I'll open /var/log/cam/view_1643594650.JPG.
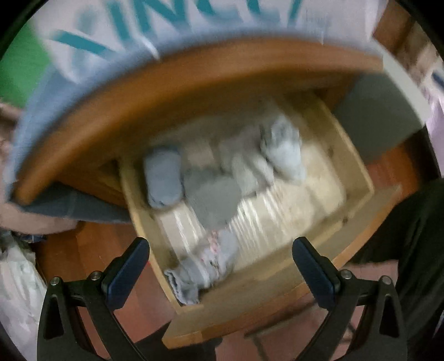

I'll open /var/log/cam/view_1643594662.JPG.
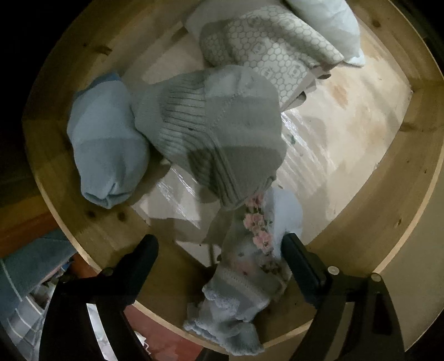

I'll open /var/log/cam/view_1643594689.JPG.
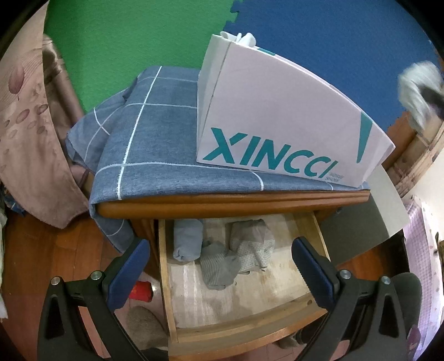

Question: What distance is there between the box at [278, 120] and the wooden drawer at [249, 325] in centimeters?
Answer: 29.3 cm.

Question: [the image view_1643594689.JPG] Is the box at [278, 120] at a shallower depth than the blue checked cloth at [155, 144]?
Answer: Yes.

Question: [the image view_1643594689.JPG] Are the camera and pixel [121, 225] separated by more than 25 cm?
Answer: No.

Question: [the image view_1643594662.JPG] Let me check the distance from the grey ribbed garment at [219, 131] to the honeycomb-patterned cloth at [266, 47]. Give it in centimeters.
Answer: 5.8 cm.

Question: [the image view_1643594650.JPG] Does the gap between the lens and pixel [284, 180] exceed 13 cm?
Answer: Yes.

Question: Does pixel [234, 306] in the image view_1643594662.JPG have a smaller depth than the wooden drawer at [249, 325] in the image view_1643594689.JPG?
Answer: Yes.

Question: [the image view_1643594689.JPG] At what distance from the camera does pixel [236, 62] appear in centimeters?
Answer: 9.0 cm.

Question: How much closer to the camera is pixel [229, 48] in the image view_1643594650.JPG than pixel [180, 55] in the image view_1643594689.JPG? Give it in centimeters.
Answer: 30.0 cm.

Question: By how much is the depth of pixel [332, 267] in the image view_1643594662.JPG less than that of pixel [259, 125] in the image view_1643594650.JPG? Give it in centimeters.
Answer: 24.5 cm.

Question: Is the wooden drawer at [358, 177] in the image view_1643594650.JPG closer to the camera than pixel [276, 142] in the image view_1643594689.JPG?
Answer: No.

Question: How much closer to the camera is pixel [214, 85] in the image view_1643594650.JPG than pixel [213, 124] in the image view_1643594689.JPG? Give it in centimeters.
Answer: 5.0 cm.

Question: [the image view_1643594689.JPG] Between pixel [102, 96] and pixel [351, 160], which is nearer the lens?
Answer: Pixel [351, 160].

